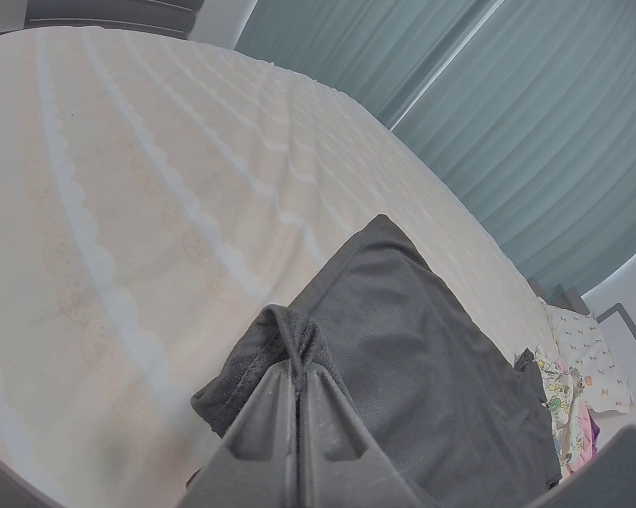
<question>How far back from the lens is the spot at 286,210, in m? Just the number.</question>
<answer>0.222</answer>
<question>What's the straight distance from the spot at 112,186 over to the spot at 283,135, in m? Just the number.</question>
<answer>0.247</answer>
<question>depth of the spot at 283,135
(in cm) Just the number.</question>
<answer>31.9</answer>
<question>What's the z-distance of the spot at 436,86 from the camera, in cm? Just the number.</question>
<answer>118.8</answer>
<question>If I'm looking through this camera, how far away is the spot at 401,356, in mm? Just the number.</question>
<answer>187</answer>
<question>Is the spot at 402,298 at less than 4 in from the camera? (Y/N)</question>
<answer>N</answer>
